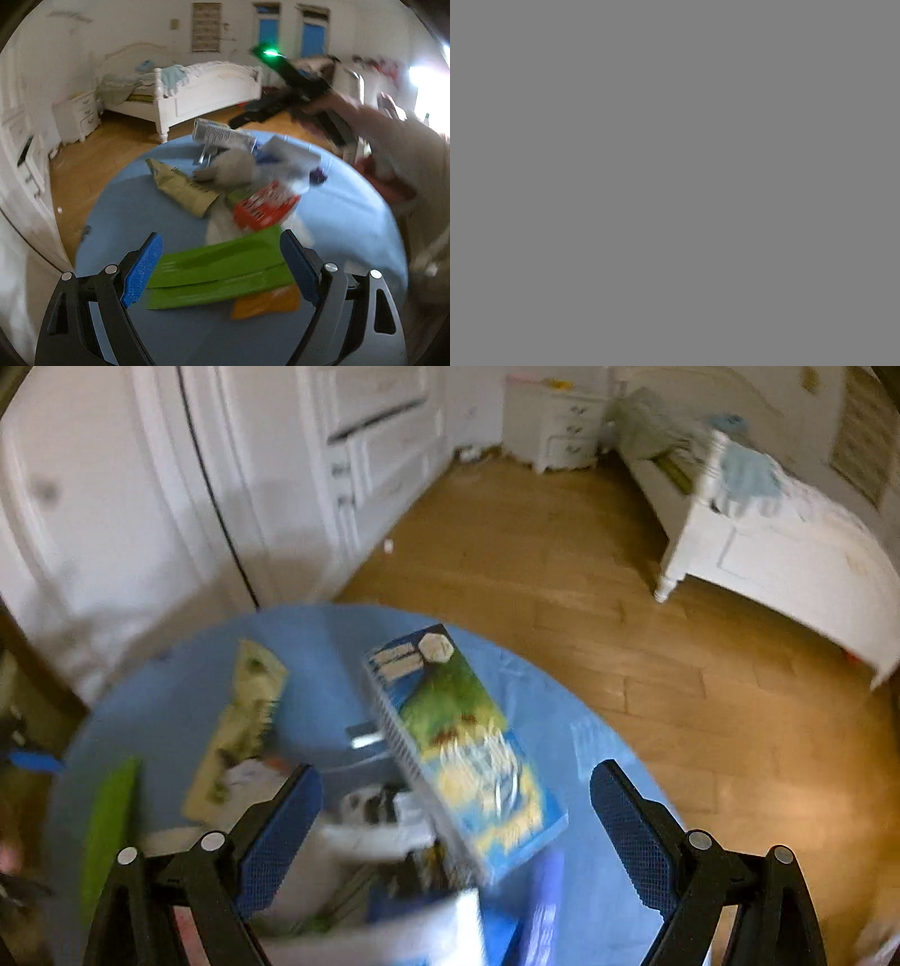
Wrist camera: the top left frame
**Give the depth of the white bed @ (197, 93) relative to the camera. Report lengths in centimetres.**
Somewhere near 152.0 cm.

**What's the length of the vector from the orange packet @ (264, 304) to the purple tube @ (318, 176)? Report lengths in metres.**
approx 0.257 m

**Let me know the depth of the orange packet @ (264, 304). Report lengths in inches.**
It's roughly 5.9 in from the lens.

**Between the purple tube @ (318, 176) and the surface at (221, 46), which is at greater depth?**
The surface at (221, 46) is the farther one.

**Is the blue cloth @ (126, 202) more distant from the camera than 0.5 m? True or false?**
false

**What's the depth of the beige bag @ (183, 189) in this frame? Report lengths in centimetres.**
Roughly 26.0 cm.

